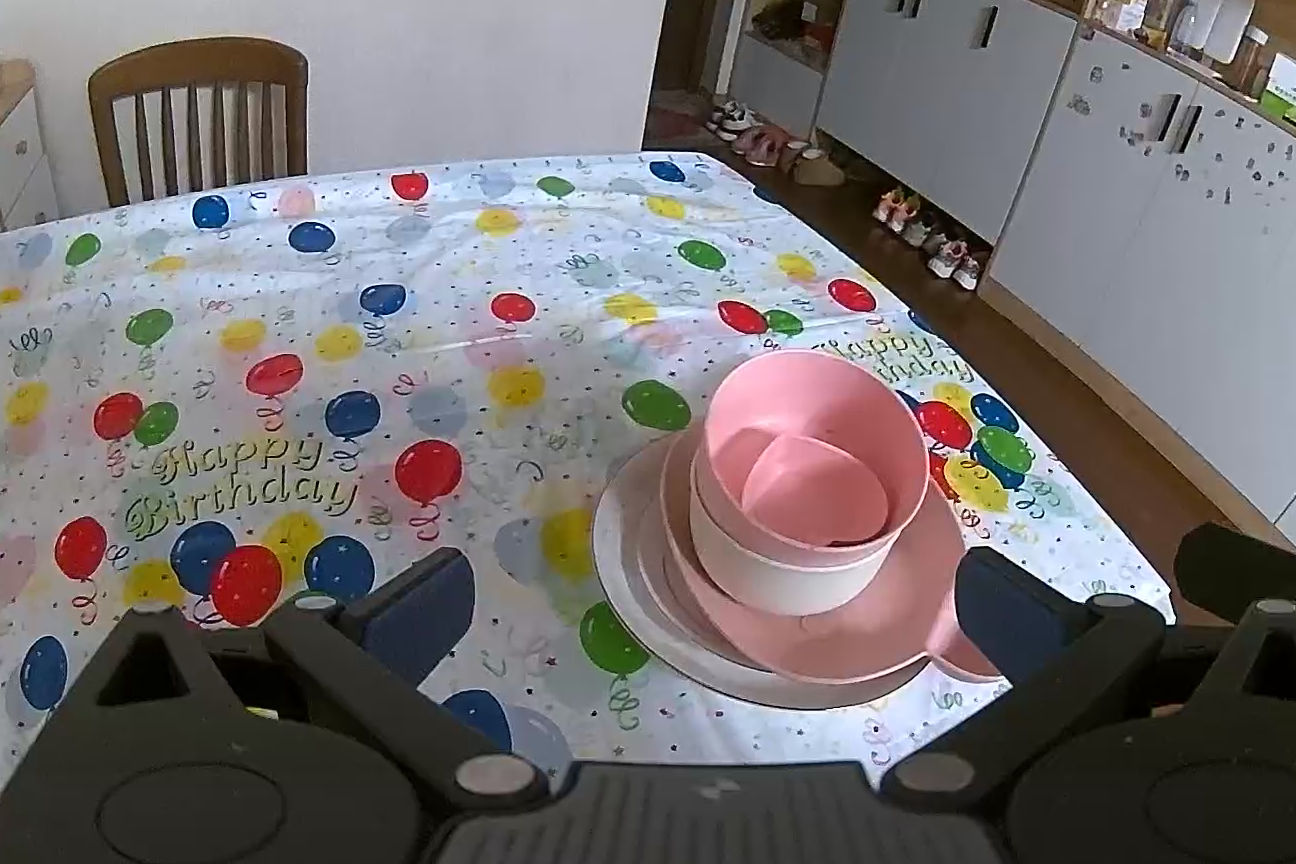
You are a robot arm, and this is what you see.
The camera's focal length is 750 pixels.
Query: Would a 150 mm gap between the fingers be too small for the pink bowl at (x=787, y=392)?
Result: no
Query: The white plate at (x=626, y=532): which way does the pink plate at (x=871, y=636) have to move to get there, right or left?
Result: left
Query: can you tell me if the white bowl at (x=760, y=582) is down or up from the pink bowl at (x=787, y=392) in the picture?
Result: down
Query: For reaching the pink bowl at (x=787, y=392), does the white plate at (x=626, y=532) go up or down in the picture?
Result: up
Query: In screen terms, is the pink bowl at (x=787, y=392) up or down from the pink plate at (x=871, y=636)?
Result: up
